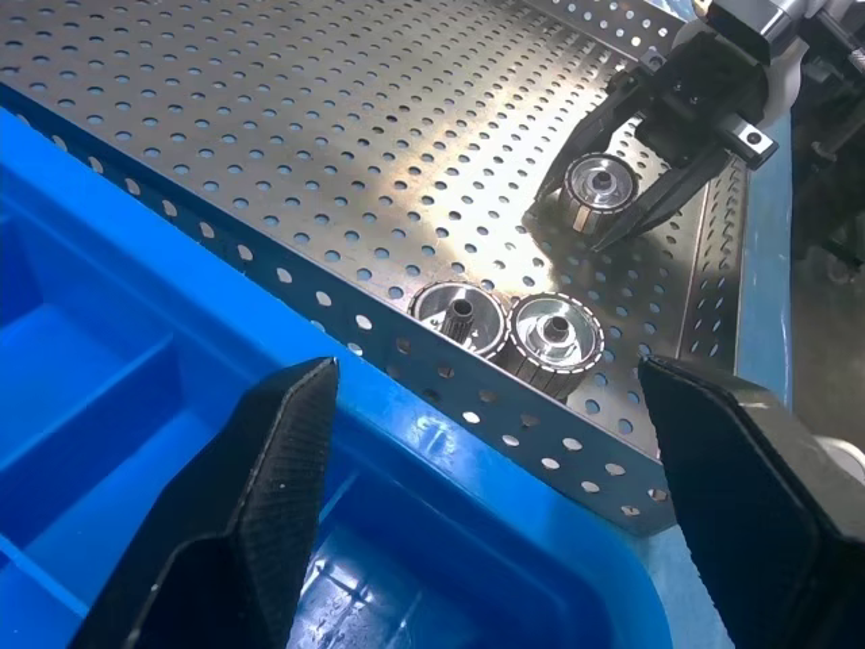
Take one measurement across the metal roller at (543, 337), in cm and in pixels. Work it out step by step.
True size ≈ 3.3 cm
Edge pixels: (510, 321), (593, 363)
Apparent size = √((593 − 510)² + (363 − 321)²) = 93 px
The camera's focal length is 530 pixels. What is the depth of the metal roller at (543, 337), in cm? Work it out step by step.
Distance = focal length × true size / apparent size = 530 × 3.3 / 93 = 18.8 cm
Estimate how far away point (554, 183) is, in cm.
27.4
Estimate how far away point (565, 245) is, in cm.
26.4
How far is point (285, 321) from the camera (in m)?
0.12
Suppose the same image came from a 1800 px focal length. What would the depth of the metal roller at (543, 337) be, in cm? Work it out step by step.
Distance = focal length × true size / apparent size = 1800 × 3.3 / 93 = 63.9 cm
